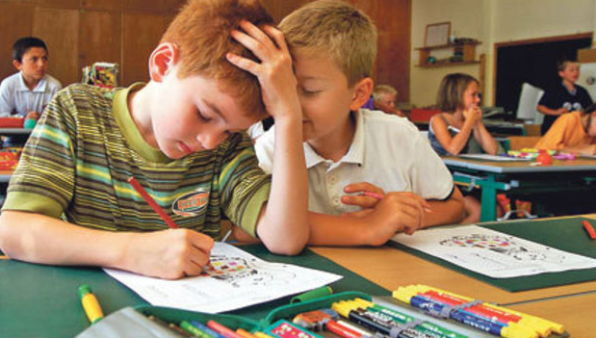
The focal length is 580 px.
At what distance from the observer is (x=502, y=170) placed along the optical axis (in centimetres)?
285

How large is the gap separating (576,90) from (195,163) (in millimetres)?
6024

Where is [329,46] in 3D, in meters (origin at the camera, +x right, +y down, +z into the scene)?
(0.06, -0.25, 1.17)

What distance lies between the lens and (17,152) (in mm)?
2663

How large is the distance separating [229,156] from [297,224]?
9.4 inches

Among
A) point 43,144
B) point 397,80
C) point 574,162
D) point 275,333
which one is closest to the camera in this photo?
point 275,333

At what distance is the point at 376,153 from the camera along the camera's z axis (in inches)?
56.2

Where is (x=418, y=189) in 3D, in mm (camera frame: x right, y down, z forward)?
(310, 52, 1489)

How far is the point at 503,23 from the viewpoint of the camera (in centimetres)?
753

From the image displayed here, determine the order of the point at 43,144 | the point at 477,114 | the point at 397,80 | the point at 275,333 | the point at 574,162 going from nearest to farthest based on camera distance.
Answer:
the point at 275,333
the point at 43,144
the point at 574,162
the point at 477,114
the point at 397,80

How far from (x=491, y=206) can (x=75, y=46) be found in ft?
17.3

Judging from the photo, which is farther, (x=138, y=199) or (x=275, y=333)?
(x=138, y=199)

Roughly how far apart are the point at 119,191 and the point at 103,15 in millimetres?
6264

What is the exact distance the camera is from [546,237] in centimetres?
121

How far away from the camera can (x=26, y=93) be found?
521 centimetres

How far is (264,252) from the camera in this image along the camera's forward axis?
1.05 metres

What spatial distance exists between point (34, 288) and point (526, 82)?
7.32m

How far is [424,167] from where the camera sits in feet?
4.83

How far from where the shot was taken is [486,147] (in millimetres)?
3917

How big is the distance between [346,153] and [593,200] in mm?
2591

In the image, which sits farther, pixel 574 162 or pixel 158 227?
pixel 574 162

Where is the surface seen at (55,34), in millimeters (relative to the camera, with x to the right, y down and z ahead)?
(-2755, -1531, 6543)

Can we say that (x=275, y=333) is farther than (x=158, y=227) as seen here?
No
